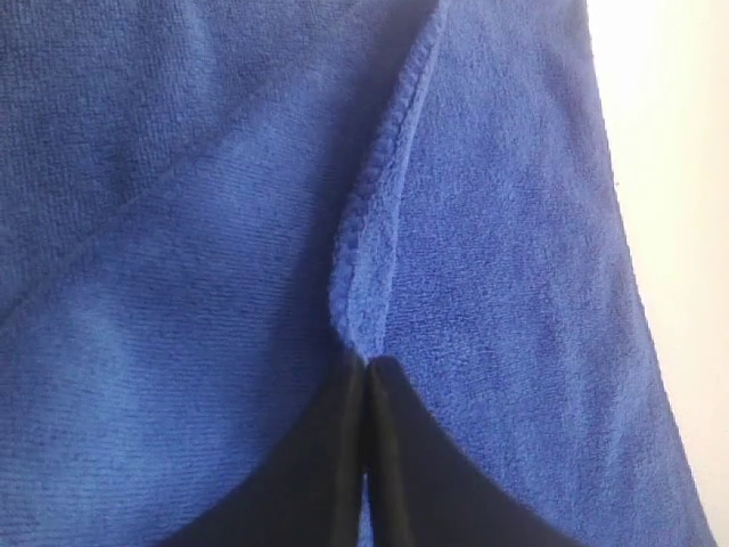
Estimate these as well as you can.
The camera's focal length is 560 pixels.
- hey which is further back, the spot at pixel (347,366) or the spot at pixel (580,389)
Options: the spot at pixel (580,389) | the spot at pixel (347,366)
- the spot at pixel (580,389)
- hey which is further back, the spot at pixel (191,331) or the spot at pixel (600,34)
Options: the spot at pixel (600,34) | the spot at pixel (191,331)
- the spot at pixel (600,34)
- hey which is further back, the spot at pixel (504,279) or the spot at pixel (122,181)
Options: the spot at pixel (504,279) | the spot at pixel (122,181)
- the spot at pixel (504,279)
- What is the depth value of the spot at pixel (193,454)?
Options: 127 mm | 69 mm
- 127 mm
